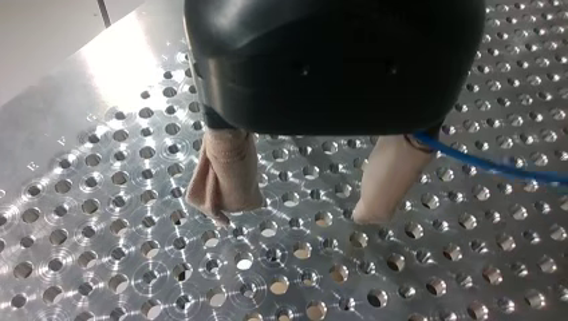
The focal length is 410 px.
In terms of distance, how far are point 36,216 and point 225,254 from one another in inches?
3.81

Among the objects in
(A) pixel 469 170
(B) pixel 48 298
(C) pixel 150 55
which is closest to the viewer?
(B) pixel 48 298

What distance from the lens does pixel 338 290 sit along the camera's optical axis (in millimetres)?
186

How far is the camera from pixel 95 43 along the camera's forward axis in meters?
0.267

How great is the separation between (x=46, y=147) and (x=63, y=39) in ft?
0.306

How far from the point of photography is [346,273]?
191 mm

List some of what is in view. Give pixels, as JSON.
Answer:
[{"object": "blue cable", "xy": [496, 166]}]

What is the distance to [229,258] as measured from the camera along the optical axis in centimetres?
19.3

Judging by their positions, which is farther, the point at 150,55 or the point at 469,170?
the point at 150,55

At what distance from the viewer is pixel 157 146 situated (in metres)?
0.226

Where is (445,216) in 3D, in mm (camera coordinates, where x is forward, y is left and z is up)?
(208, -80, -22)

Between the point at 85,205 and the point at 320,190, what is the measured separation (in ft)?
0.394

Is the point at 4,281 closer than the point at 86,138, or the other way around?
the point at 4,281

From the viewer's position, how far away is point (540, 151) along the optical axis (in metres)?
0.231

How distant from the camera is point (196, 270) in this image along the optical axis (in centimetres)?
19.0

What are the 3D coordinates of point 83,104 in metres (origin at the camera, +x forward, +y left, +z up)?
(0.240, 0.121, 0.040)

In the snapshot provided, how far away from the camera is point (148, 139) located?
229 millimetres

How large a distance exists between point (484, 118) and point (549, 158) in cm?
4.1
